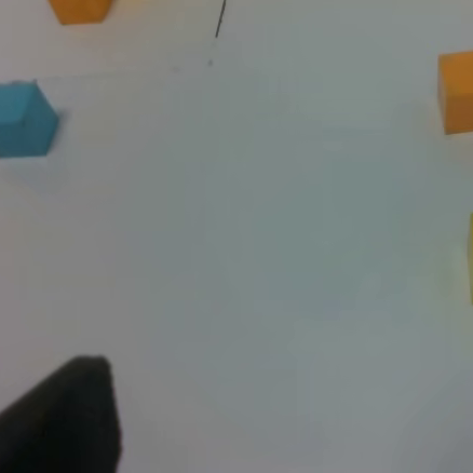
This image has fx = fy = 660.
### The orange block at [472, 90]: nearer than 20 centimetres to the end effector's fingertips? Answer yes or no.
No.

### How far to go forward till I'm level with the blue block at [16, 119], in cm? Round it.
Around 33 centimetres.

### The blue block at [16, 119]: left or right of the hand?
Left.

